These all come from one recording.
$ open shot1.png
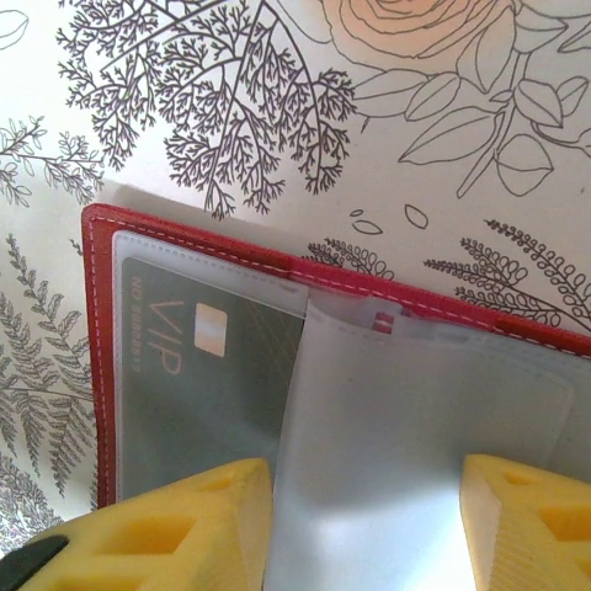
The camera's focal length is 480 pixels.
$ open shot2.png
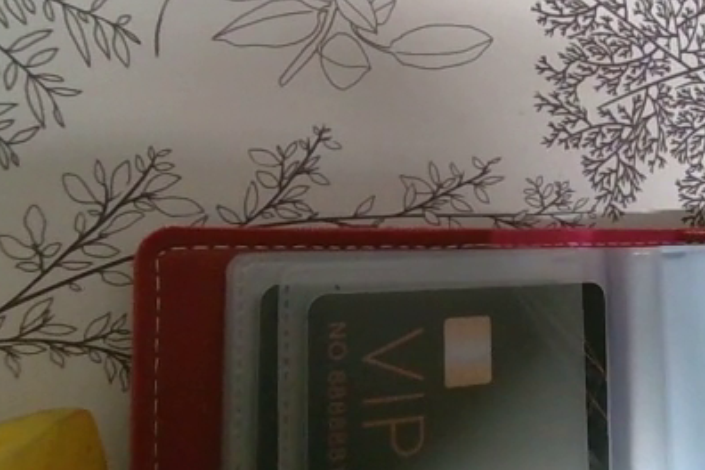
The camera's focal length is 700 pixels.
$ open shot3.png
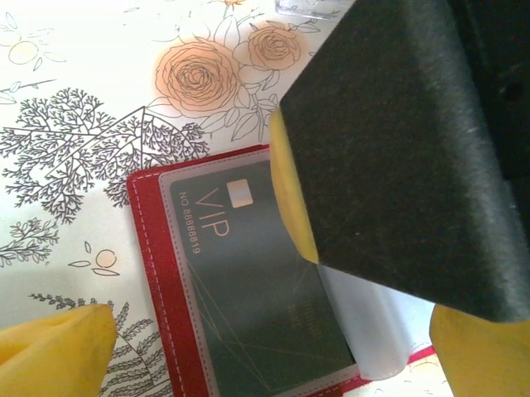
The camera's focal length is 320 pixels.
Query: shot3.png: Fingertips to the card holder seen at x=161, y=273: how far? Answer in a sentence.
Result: The gap from the gripper tips to the card holder seen at x=161, y=273 is around 50 millimeters.
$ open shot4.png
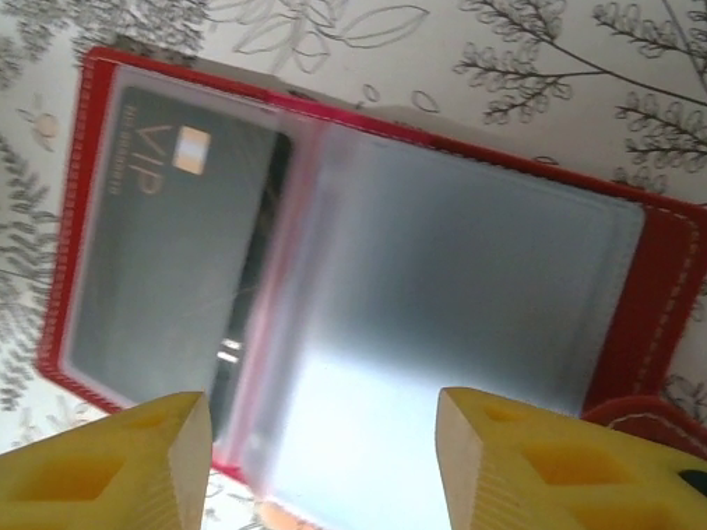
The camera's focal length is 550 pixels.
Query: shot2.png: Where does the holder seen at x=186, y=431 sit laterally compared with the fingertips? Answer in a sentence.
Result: Centering the tool tip on the holder seen at x=186, y=431 calls for a sideways translation of 36 millimeters to the left.
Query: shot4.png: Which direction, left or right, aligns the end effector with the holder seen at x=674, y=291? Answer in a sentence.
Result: Aligning the TCP with the holder seen at x=674, y=291 requires a shift to the right.
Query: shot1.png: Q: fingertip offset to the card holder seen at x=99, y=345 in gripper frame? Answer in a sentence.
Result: Your fingertips get to the card holder seen at x=99, y=345 if you move the hand 72 millimeters to the left, 5 millimeters up and 42 millimeters forward.
